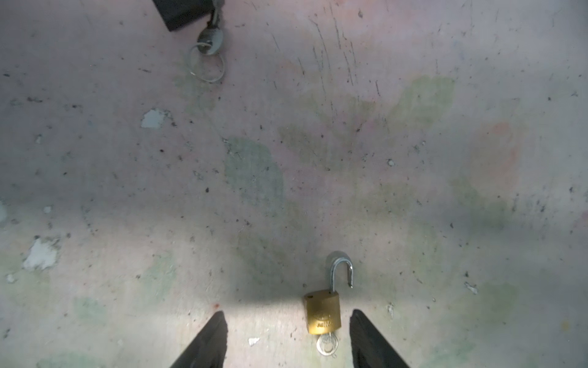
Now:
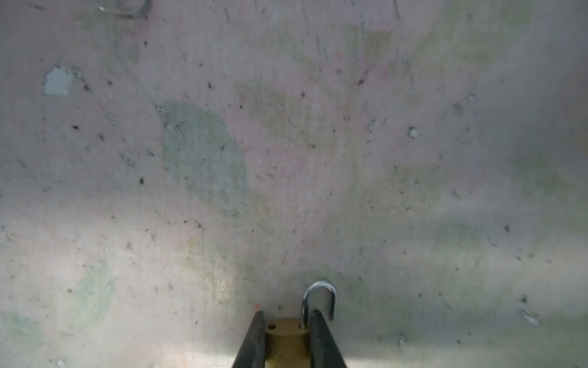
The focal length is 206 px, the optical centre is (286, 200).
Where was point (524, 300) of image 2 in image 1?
[466, 275]
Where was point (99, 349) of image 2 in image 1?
[156, 327]
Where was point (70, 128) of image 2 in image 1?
[157, 151]
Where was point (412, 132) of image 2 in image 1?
[390, 162]
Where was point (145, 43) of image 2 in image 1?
[219, 98]
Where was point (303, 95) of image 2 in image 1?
[322, 136]
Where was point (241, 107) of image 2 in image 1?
[281, 142]
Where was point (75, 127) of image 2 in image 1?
[161, 150]
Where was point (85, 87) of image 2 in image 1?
[173, 124]
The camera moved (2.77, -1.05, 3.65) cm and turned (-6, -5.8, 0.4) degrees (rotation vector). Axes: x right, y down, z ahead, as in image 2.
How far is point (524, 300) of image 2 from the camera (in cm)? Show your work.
Match in image 1: (466, 275)
Lens distortion: small, but non-square pixels can throw off triangulation
Estimated depth ≈ 9.4 cm
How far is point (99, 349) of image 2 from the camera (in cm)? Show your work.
Match in image 1: (156, 327)
Lens distortion: small, but non-square pixels can throw off triangulation
Estimated depth ≈ 10.0 cm
